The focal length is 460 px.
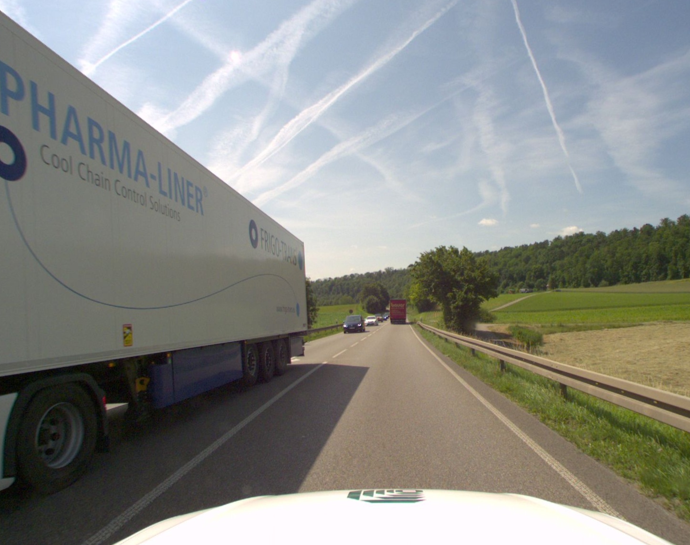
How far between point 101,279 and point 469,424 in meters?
4.80

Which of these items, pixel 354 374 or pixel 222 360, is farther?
pixel 354 374

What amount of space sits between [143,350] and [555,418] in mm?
5605

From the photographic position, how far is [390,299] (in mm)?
71426

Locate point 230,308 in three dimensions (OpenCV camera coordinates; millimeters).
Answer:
(-2088, 677, 8745)

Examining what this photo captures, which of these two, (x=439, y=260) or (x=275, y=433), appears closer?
(x=275, y=433)

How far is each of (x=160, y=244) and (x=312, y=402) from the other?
365 cm

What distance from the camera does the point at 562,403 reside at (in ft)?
22.0

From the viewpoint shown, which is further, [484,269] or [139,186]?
[484,269]

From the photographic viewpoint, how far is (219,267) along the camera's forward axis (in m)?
8.29

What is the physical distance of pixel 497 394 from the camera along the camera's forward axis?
8.39 metres

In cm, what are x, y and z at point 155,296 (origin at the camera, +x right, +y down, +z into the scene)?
(-238, 31, 608)

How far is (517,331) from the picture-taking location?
2279 inches

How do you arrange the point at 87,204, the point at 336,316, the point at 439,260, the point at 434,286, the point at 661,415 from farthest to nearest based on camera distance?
the point at 336,316 → the point at 439,260 → the point at 434,286 → the point at 87,204 → the point at 661,415

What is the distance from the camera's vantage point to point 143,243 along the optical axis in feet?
19.6

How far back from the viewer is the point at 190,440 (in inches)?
229

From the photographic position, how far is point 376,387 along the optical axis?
9.58 m

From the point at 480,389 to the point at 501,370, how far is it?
1981 mm

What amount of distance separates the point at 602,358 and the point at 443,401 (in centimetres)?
3421

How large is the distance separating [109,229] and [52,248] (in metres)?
0.93

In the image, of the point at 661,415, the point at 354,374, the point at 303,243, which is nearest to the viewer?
the point at 661,415

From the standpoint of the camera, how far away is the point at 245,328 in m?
9.46

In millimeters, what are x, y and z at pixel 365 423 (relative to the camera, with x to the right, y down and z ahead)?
(300, 2131, 6442)
